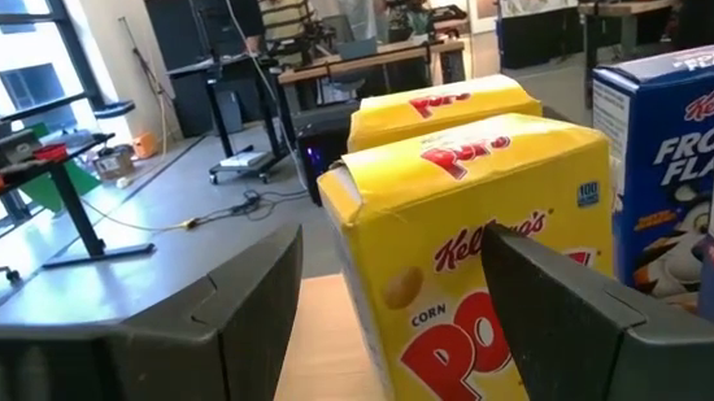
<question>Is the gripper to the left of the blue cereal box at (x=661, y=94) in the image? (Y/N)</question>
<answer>Y</answer>
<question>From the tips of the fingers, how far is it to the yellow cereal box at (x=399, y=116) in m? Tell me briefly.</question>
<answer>0.07 m from the fingertips.</answer>
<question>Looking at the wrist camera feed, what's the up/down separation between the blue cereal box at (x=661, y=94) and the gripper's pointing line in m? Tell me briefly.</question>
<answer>A correction of 0.03 m up.</answer>
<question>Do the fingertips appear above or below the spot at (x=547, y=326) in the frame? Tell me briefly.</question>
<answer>The fingertips appear above the spot at (x=547, y=326) in the frame.</answer>
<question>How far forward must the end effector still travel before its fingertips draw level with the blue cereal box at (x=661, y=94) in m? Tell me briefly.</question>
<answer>Roughly 0.06 m ahead of the tips.</answer>
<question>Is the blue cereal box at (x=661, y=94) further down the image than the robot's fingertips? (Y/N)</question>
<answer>N.</answer>
